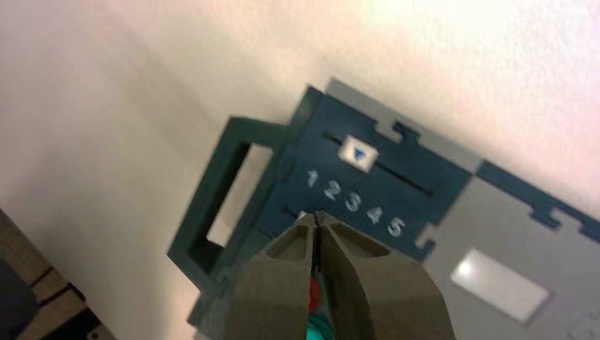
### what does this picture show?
it shows a gripper over a dark blue and grey panel with a handle, a slider and the numbers 1 to 5 on it.

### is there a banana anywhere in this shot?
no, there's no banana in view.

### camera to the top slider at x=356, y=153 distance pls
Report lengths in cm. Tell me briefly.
Close to 17.0 centimetres.

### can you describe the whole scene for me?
a dark blue and grey panel with a dark handle on its left side sits on a pale surface, with the gripper's fingers in front of it. the panel has the numbers 1 to 5 printed in a row and a slot above them with a white piece marked with a blue triangle. a bit of brown floor or wood shows in the bottom left corner.

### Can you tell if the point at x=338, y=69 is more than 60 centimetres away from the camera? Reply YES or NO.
NO

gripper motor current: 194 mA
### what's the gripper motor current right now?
the gripper motor current is 194 mA.

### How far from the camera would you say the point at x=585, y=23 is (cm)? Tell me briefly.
22.3 centimetres.

